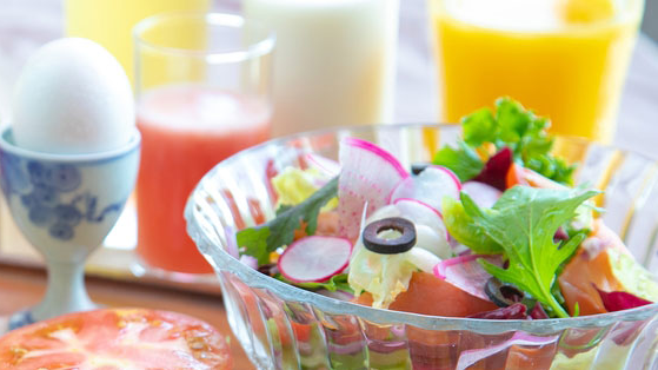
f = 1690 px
### Tell me how much more distant the glass of pink juice @ (192, 119) is than the surface at (539, 257).
14.8 cm

### Give the depth of the blue floral egg cup @ (65, 211) relative to the camera.
59.3 cm

### Does the surface at (419, 330) fall at a range of less than 71 cm from the camera?
yes

### From where this photo was taken, how far away is the surface at (392, 288)?
51.3 cm

### Please give distance of the blue floral egg cup @ (65, 211) from the glass of pink juice @ (192, 119).
8.9 cm

### Give me the depth of the surface at (469, 5).
70.5 cm

### Determine the distance from the surface at (419, 330) to the surface at (469, 5).
25.3 cm

